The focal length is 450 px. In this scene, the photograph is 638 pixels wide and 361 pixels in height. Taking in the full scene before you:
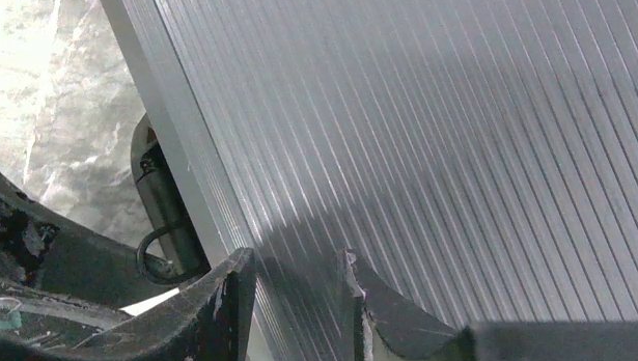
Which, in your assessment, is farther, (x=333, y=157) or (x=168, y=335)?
(x=333, y=157)

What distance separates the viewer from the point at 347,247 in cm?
15.0

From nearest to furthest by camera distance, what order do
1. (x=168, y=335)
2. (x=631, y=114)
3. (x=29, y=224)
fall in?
1. (x=168, y=335)
2. (x=631, y=114)
3. (x=29, y=224)

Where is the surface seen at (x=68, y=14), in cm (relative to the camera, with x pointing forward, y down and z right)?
(26.8, -9.8, -14.8)

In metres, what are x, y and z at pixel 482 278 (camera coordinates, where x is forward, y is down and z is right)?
(0.146, 0.032, 0.053)

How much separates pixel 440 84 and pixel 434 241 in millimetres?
51

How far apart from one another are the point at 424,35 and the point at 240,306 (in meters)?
0.103

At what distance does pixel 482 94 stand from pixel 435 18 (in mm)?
29

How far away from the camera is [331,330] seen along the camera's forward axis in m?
0.151

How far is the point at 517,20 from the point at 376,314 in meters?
0.106

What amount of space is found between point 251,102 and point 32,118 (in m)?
0.191

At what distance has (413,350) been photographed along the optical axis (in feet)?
0.209

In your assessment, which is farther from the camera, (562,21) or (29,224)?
(29,224)

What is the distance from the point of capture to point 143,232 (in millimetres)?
263

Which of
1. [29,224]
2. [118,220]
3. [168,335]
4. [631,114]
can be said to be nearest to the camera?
[168,335]

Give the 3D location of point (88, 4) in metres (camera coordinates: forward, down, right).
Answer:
(0.266, -0.103, -0.135)

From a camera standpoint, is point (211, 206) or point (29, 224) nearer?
point (211, 206)

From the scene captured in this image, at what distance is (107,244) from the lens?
0.676ft

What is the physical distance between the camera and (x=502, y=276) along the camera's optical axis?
0.145 meters

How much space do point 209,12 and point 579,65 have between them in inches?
4.76

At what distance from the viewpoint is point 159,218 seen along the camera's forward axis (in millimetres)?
239

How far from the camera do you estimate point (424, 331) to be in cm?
7.9

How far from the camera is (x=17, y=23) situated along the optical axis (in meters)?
0.272
